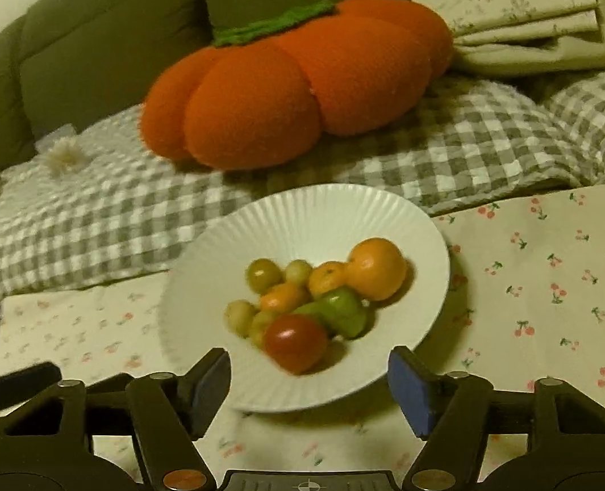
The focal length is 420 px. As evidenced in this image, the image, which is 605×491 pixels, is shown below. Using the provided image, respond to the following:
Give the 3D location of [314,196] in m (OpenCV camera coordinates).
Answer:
(0.011, -0.042, 0.361)

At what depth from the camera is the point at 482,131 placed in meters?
0.36

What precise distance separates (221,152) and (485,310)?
0.811ft

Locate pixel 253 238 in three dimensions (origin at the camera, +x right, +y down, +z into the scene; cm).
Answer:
(-4.1, -0.6, 35.5)

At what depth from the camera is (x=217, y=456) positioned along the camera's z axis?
0.24 meters

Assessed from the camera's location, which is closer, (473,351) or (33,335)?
(473,351)

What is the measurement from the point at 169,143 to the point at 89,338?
206 mm

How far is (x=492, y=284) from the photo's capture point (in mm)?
279

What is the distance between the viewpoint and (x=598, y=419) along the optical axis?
64 millimetres

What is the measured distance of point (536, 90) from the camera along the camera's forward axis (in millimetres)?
467

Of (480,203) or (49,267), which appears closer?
(480,203)

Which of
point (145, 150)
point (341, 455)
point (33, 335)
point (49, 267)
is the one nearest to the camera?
point (341, 455)

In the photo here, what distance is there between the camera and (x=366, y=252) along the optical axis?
267mm

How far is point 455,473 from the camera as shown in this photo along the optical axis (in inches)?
2.26

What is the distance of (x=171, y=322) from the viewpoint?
289 millimetres

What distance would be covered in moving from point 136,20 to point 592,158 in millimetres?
880

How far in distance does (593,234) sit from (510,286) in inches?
3.35

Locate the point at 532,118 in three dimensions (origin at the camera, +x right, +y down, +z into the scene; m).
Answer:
(0.226, -0.127, 0.362)

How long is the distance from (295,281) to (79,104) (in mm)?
849

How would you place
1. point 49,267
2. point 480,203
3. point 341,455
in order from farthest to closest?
point 49,267, point 480,203, point 341,455

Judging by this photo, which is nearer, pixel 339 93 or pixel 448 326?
pixel 448 326

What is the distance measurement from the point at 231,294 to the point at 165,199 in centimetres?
15.0

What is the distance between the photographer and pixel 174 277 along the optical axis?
32.1cm
